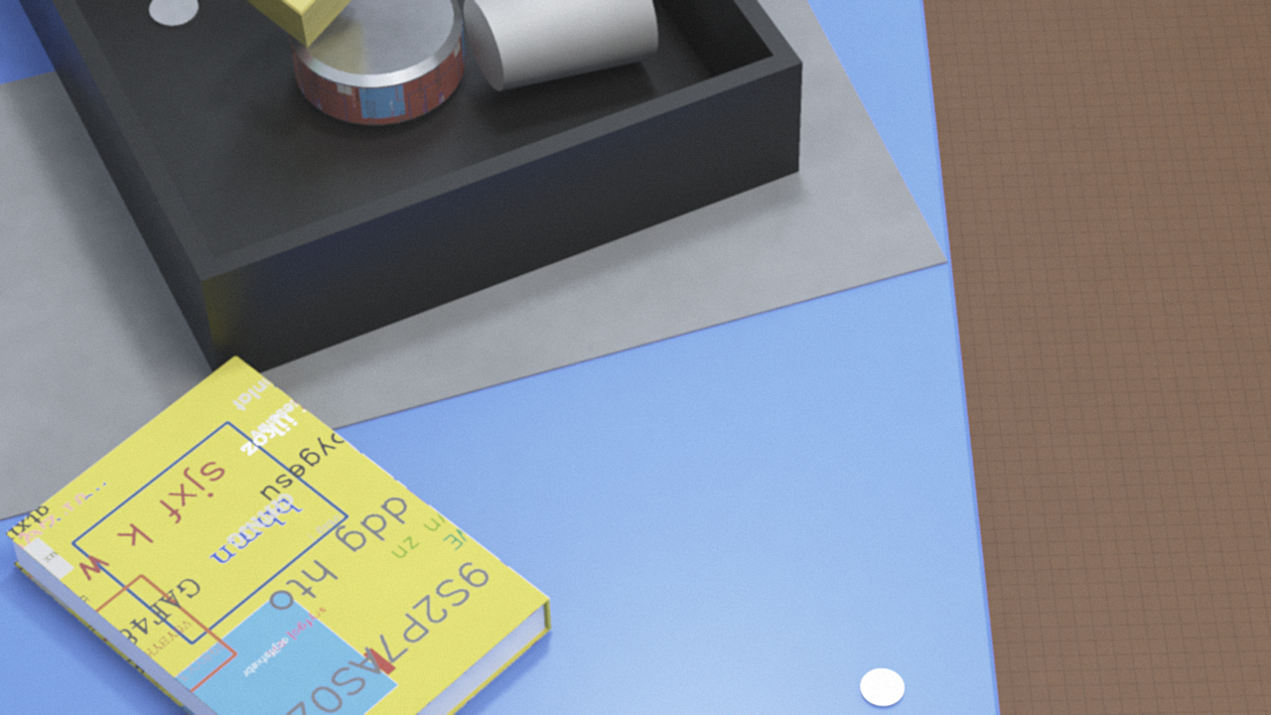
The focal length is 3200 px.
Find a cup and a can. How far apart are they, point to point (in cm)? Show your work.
Cup: pixel (557, 37), depth ≈ 154.2 cm
Can: pixel (383, 61), depth ≈ 155.1 cm
Offset in the image plane ≈ 8.5 cm
Depth offset = 155.1 − 154.2 = 0.9 cm
Total distance = √(offset in the image plane² + depth offset²) = √(8.5² + 0.9²) = 8.5 cm
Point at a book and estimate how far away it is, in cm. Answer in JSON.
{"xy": [275, 567], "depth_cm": 137.8}
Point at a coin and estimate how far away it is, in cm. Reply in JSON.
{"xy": [882, 688], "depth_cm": 136.1}
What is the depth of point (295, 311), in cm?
145.7
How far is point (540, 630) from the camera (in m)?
1.381
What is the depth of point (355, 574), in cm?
137.5
